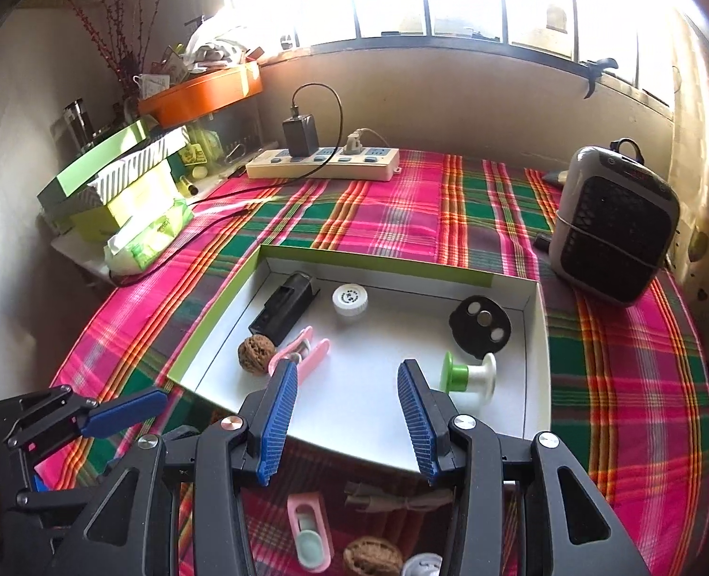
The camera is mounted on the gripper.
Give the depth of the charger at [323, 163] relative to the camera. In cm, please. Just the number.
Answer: 39.8
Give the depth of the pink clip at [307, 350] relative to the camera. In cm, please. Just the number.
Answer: 19.9
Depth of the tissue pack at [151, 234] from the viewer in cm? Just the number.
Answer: 31.3
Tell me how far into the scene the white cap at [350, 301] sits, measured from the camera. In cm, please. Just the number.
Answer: 21.7
